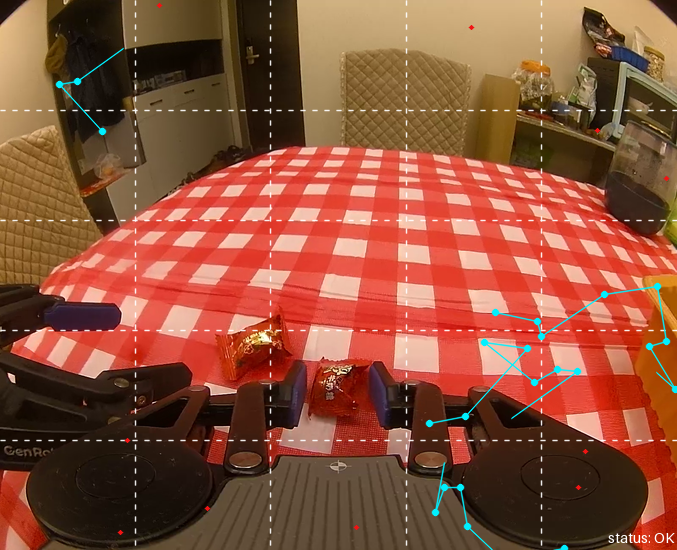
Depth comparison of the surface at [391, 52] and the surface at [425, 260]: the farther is the surface at [391, 52].
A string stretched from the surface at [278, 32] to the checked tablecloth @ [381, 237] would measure 115.1 inches.
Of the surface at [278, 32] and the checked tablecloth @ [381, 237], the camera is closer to the checked tablecloth @ [381, 237].
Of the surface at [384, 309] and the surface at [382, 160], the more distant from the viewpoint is the surface at [382, 160].
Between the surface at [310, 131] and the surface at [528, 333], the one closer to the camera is the surface at [528, 333].
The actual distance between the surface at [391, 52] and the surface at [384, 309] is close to 38.4 inches.
